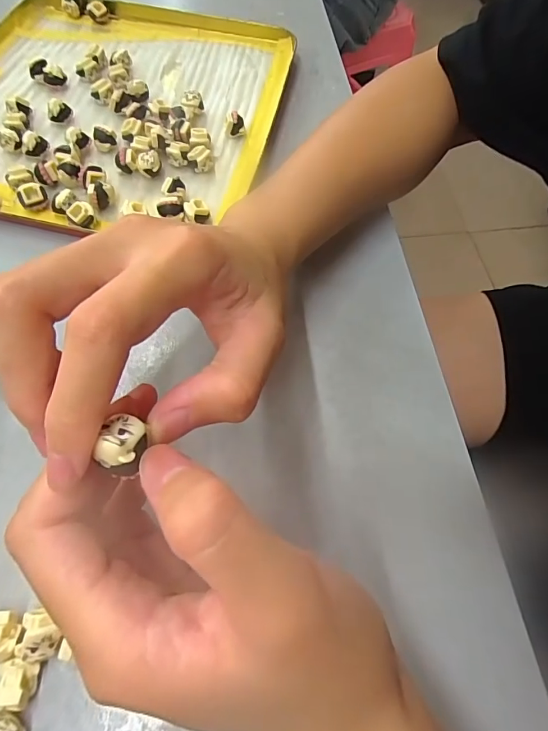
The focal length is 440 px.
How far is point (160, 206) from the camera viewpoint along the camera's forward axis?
25.5 cm

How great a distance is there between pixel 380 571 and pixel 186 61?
371 mm

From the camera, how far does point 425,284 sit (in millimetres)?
1288

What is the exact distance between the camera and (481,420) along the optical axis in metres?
0.37

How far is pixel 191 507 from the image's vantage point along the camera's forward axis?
0.10 metres

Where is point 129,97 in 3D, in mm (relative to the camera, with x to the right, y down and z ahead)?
(-107, -198, 294)

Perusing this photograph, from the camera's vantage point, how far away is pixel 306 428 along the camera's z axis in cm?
22.5

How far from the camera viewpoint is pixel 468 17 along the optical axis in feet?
5.96

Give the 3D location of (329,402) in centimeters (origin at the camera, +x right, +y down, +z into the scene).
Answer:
(2.8, 1.7, 23.2)

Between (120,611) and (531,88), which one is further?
(531,88)

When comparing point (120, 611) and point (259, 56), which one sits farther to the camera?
point (259, 56)

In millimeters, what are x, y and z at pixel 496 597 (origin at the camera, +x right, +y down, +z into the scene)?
(92, 94, 204)

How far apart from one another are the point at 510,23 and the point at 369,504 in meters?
0.28

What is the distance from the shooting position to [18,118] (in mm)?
271

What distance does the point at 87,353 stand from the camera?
109 millimetres

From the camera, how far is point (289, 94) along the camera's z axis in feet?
1.04

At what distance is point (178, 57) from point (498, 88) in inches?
9.49

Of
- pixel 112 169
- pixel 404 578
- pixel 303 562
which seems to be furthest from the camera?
pixel 112 169

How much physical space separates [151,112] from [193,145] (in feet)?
0.15

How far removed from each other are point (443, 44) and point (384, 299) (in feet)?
0.63

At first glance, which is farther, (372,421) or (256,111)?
(256,111)

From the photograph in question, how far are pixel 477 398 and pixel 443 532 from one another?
0.631 ft

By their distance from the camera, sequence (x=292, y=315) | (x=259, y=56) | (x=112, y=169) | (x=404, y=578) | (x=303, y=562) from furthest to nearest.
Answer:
(x=259, y=56), (x=112, y=169), (x=292, y=315), (x=404, y=578), (x=303, y=562)
